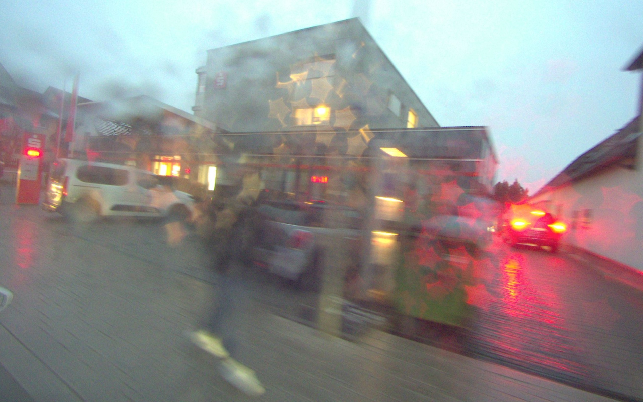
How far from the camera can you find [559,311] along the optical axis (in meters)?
5.61

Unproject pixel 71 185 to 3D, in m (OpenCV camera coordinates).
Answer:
(-7.06, -0.67, 9.30)

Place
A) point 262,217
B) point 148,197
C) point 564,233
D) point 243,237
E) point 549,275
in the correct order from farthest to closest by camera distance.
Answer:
point 564,233 → point 148,197 → point 549,275 → point 262,217 → point 243,237

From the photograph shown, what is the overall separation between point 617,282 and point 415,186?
604 centimetres

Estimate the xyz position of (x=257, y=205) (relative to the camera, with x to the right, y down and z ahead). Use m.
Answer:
(-0.58, -0.03, 2.90)

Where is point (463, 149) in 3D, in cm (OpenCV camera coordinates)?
(463, -192, 1089)

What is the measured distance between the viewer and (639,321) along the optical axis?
555 centimetres

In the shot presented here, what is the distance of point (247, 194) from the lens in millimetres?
2875

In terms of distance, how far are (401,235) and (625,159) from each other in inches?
367

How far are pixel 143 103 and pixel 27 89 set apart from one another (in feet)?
144

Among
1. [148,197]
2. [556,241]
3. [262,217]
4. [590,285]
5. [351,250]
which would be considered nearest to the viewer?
[262,217]

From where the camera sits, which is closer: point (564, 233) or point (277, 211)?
point (277, 211)

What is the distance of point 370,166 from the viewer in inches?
430

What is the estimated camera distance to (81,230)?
27.8ft

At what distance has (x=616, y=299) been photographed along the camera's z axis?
6.79 m

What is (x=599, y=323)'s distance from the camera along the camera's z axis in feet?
17.0

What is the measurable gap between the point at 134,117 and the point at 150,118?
4.42 ft

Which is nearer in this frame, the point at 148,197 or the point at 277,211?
the point at 277,211

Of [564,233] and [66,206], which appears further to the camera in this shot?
[564,233]

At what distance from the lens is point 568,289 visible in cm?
729

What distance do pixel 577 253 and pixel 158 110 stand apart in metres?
19.7

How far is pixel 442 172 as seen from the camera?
1139 cm

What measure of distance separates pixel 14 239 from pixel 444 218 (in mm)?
8019
